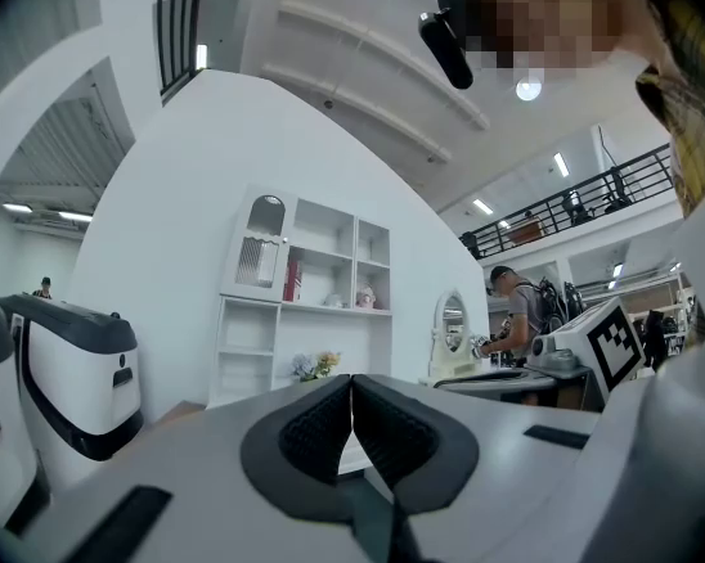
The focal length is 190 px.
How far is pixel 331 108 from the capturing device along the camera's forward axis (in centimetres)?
366.5

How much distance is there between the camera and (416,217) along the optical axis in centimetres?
195.0

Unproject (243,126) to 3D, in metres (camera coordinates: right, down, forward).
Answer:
(-0.901, -1.302, 1.223)

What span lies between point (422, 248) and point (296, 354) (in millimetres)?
1510

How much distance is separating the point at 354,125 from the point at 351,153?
3588mm

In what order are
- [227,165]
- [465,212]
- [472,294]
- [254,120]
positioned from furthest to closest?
[465,212], [472,294], [254,120], [227,165]

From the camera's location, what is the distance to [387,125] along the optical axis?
4238mm

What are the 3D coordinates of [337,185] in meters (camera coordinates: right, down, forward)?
(-0.123, -0.814, 1.536)

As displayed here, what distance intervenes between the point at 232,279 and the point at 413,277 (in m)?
1.435

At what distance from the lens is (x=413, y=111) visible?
3931 millimetres

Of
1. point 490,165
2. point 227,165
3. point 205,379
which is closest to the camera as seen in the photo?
point 205,379

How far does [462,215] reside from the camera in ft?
17.935

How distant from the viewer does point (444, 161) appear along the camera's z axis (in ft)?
16.759

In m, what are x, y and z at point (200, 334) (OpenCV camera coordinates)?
(-0.843, 0.298, 0.884)

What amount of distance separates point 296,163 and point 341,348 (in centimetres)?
146.5

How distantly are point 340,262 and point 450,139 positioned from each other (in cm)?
594.8

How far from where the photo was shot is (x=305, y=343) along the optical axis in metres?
1.156

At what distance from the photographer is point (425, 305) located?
171.4cm

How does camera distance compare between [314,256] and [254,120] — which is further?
[254,120]

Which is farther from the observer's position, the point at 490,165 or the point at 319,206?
the point at 490,165

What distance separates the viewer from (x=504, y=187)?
4.449m

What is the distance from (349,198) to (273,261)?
3.115ft

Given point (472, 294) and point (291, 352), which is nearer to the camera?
point (291, 352)
